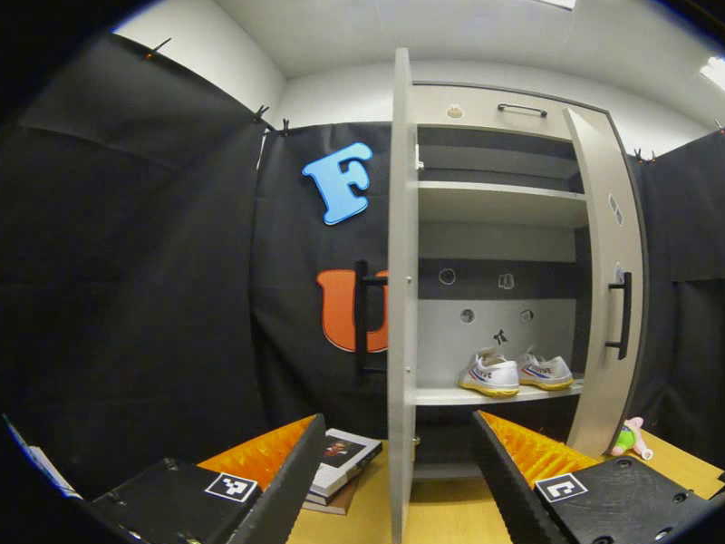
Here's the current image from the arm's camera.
[INFO] the cabinet at x=500, y=227 depth: 68.3 cm.
[INFO] distance from camera to point x=425, y=199: 54.3 cm.
[INFO] sensor-to-point x=343, y=445 distance: 63.9 cm.
